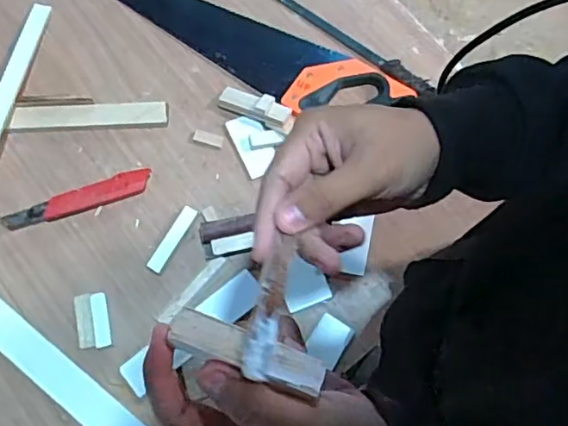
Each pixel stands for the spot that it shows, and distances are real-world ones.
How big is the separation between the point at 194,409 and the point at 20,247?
0.539 m

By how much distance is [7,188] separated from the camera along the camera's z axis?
77.6 centimetres

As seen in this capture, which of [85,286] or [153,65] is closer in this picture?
[85,286]

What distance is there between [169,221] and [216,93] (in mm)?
184

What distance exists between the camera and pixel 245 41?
80.0 cm

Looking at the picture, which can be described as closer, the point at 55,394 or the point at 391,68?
the point at 55,394

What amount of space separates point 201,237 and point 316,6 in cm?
37.1

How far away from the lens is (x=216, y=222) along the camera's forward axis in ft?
2.359

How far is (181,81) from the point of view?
799 mm

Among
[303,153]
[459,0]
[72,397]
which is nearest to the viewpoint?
[303,153]

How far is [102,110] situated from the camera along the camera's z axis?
2.541ft

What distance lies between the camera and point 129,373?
27.18 inches

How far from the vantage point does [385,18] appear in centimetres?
82.7

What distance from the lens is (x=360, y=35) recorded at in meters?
0.813

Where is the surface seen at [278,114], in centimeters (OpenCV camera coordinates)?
(-0.7, -12.8, 76.1)

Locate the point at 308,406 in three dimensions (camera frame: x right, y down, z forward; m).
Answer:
(0.011, 0.090, 0.274)

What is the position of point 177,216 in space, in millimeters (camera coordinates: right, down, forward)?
(-132, 4, 737)

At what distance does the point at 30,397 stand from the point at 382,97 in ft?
1.860

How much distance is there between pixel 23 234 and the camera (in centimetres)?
74.1

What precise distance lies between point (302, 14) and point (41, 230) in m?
0.452

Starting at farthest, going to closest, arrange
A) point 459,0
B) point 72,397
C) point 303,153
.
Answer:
point 459,0
point 72,397
point 303,153

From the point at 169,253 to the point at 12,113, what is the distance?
285 mm
